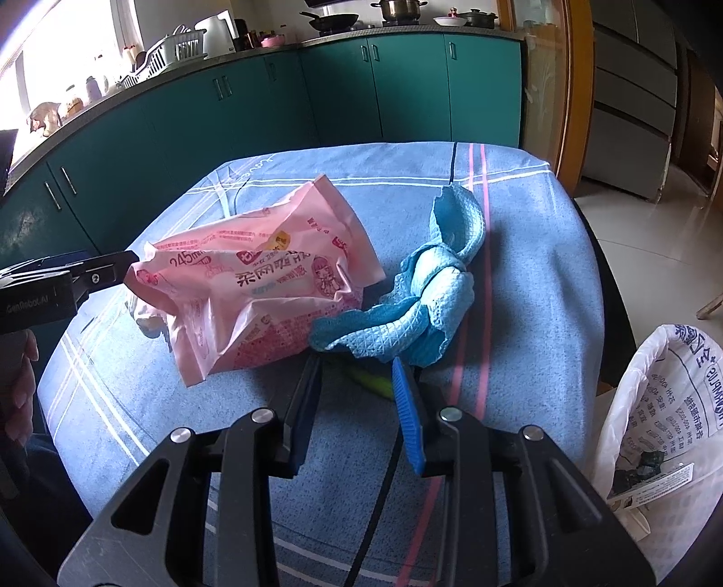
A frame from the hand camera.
pixel of the knotted blue rag ... (429, 297)
pink wrapper pixel ... (257, 289)
depth to pixel (179, 104) ... 0.630 m
pixel (498, 215) distance from lens ... 0.202 m
small yellow-green scrap pixel ... (372, 384)
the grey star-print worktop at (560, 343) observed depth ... no grey star-print worktop in this image
